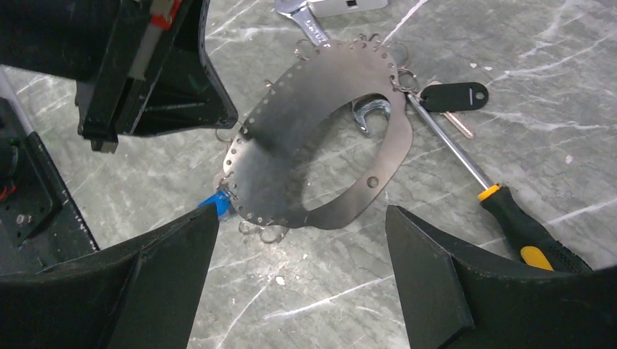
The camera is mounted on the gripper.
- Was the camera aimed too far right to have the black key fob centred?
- no
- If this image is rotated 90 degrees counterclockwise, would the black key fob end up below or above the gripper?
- above
